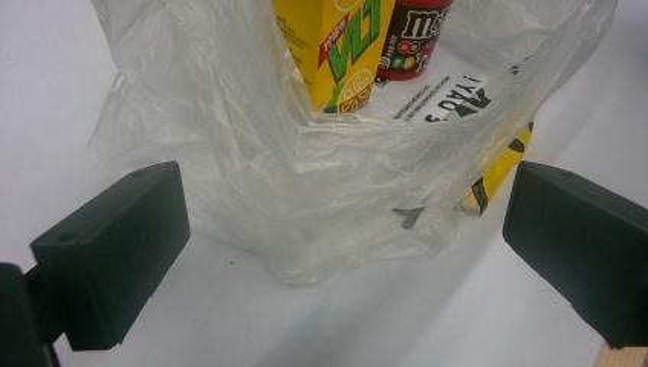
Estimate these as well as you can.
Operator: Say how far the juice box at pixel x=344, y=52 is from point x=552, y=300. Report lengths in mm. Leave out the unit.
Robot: 164
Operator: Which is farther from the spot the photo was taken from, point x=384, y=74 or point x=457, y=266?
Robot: point x=384, y=74
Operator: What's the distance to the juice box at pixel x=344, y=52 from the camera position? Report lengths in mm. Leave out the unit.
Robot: 180
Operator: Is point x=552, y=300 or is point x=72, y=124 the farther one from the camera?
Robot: point x=72, y=124
